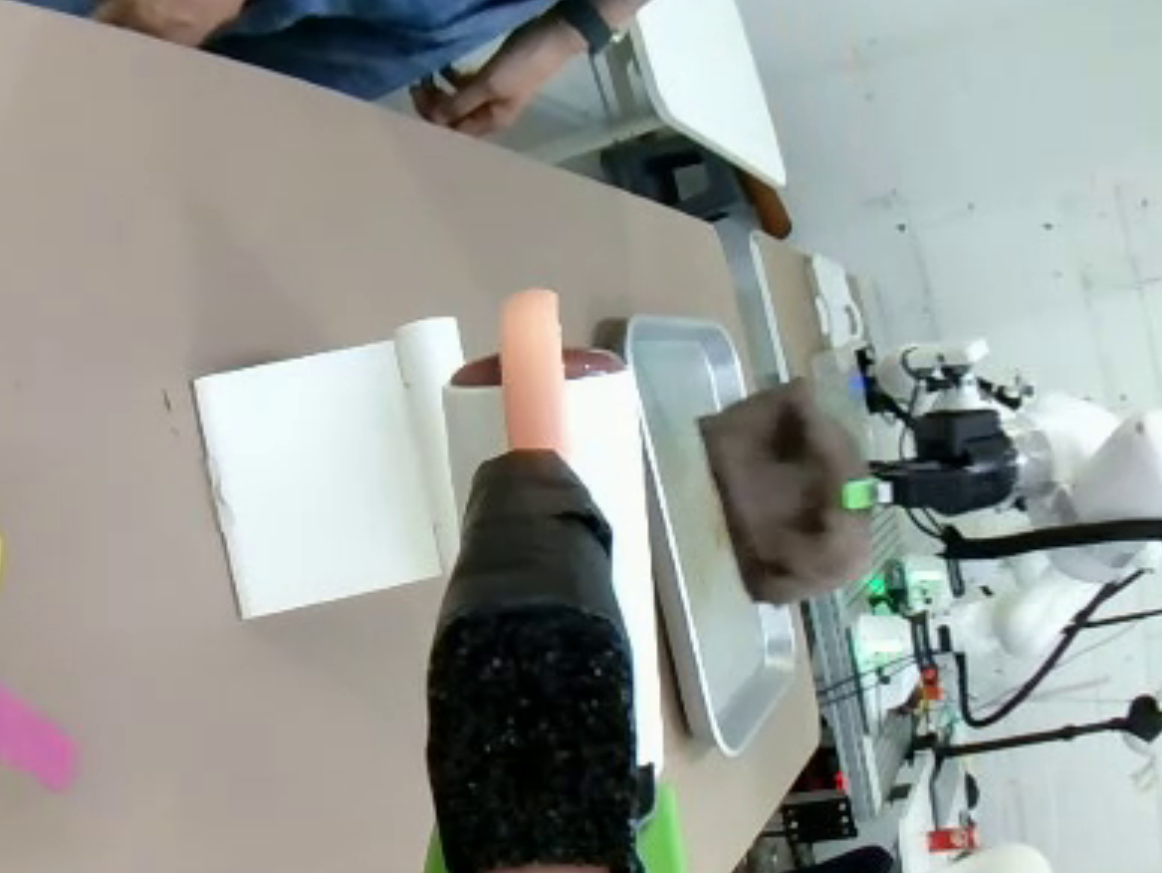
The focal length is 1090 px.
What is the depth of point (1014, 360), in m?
3.287
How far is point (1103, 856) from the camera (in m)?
3.256
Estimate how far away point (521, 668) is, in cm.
9.0
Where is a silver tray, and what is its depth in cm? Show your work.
Pixel: (736, 647)
Opposite edges: (664, 317), (752, 735)
Apparent span = √((752 - 664)² + (735 - 317)²) = 427 px
Physical span ≈ 36.2 cm
Depth = focal length × physical span / apparent span = 1090 × 36.2 / 427 = 92.4 cm
